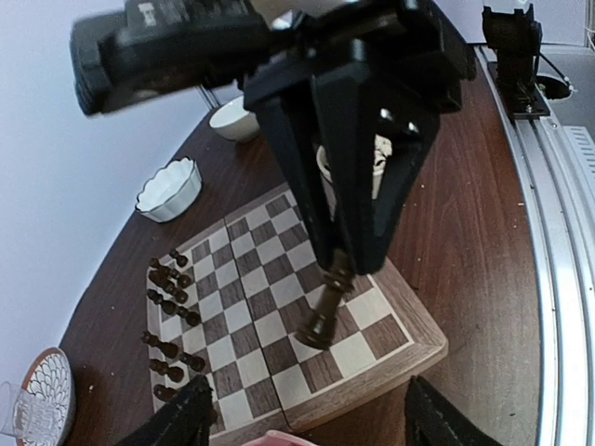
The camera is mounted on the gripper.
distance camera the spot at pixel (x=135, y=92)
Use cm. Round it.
about 7 centimetres

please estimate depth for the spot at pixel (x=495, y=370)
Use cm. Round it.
about 21 centimetres

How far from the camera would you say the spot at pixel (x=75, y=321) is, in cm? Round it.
about 46 centimetres

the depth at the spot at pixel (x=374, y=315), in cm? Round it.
about 26 centimetres

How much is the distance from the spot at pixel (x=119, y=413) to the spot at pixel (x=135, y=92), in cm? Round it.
about 41 centimetres

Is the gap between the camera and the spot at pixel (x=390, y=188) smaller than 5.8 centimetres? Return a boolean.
false

